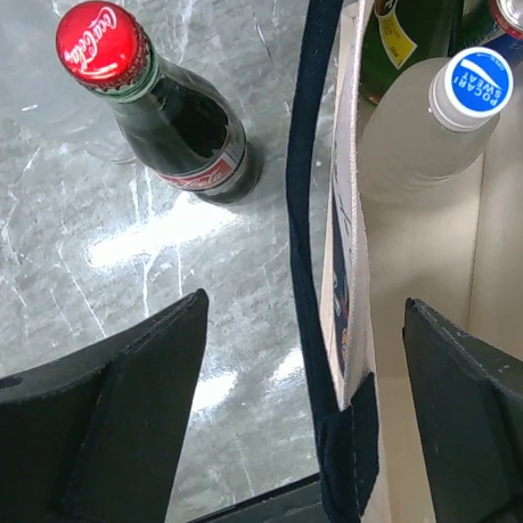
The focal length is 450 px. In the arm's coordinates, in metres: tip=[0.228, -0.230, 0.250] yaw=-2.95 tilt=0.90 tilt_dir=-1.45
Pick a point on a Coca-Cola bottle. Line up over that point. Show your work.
Coca-Cola bottle: at (181, 129)
Spot straight below the gripper: (297, 288)
Gap right in the image ≈ -0.054 m
Gap up in the image ≈ 0.073 m
Image right, in the arm's axes = (cos(yaw), sin(yaw)) = (cos(-2.95), sin(-2.95)) = (-0.982, -0.190)
Image up, in the arm's axes = (-sin(yaw), cos(yaw)) = (0.190, -0.982)
Move = gap right · image right + gap up · image up = -0.054 · (-0.982, -0.190) + 0.073 · (0.190, -0.982) = (0.067, -0.061) m
Goal = tip + move = (0.228, -0.230) + (0.067, -0.061) = (0.295, -0.291) m
Distance to move = √(0.067² + (-0.061)²) = 0.091 m
Lined up already (within 0.02 m)? 0.091 ≥ 0.02, so no
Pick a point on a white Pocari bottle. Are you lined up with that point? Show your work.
White Pocari bottle: at (434, 121)
Spot straight below the gripper: (297, 288)
Gap right in the image ≈ 0.058 m
Gap up in the image ≈ 0.076 m
Image right, in the arm's axes = (cos(yaw), sin(yaw)) = (cos(-2.95), sin(-2.95)) = (-0.982, -0.190)
Image up, in the arm's axes = (-sin(yaw), cos(yaw)) = (0.190, -0.982)
Move = gap right · image right + gap up · image up = 0.058 · (-0.982, -0.190) + 0.076 · (0.190, -0.982) = (-0.043, -0.086) m
Goal = tip + move = (0.228, -0.230) + (-0.043, -0.086) = (0.185, -0.316) m
Distance to move = √((-0.043)² + (-0.086)²) = 0.096 m
Lined up (within 0.02 m)? 0.096 ≥ 0.02, so no
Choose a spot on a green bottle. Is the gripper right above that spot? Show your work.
Green bottle: at (411, 27)
Spot straight below the gripper: (297, 288)
Gap right in the image ≈ 0.066 m
Gap up in the image ≈ 0.153 m
Image right, in the arm's axes = (cos(yaw), sin(yaw)) = (cos(-2.95), sin(-2.95)) = (-0.982, -0.190)
Image up, in the arm's axes = (-sin(yaw), cos(yaw)) = (0.190, -0.982)
Move = gap right · image right + gap up · image up = 0.066 · (-0.982, -0.190) + 0.153 · (0.190, -0.982) = (-0.036, -0.163) m
Goal = tip + move = (0.228, -0.230) + (-0.036, -0.163) = (0.192, -0.393) m
Distance to move = √((-0.036)² + (-0.163)²) = 0.167 m
Lined up (within 0.02 m)? 0.167 ≥ 0.02, so no
